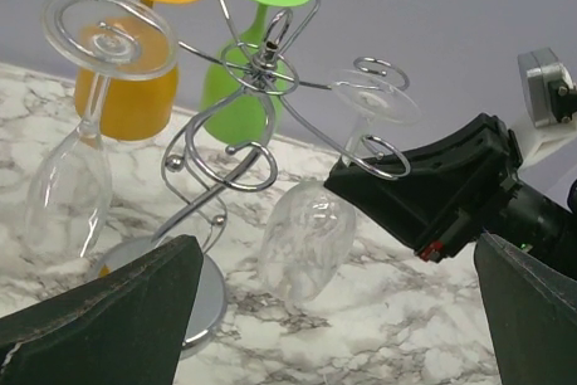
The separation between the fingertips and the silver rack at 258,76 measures 8.8 inches.
